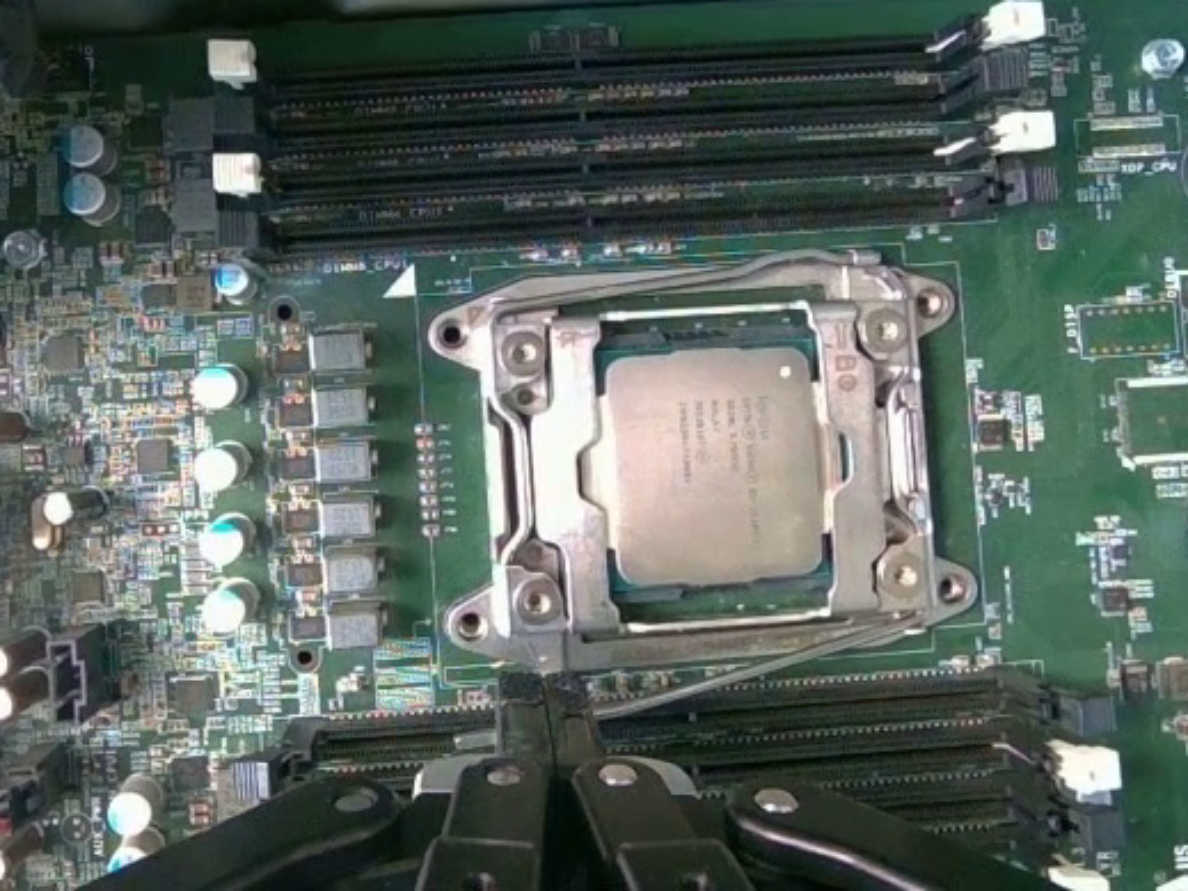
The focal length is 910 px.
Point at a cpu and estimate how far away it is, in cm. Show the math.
Location: (715, 468)
Edge pixels: (582, 473), (820, 460)
Apparent size = sqrt((820 - 582)^2 + (473 - 460)^2) = 238 px
True size: about 4.4 cm
Distance = focal length * true size / apparent size = 910 * 4.4 / 238 = 16.8 cm
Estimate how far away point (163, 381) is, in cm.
17.3
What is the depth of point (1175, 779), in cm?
17.4
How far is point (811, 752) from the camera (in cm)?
16.8
